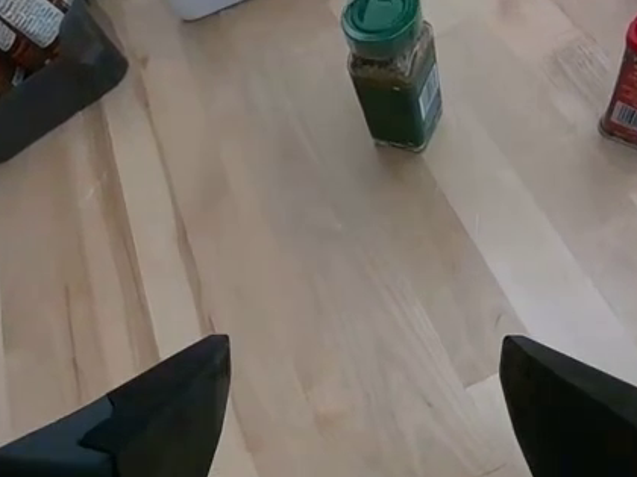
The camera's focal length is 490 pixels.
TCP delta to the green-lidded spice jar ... Right 3.3 centimetres, up 6.4 centimetres and forward 20.7 centimetres.
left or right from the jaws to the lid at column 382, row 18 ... Right.
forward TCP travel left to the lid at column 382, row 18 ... 20.1 centimetres.
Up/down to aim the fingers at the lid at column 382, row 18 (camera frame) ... Up.
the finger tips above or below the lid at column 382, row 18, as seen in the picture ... Below.
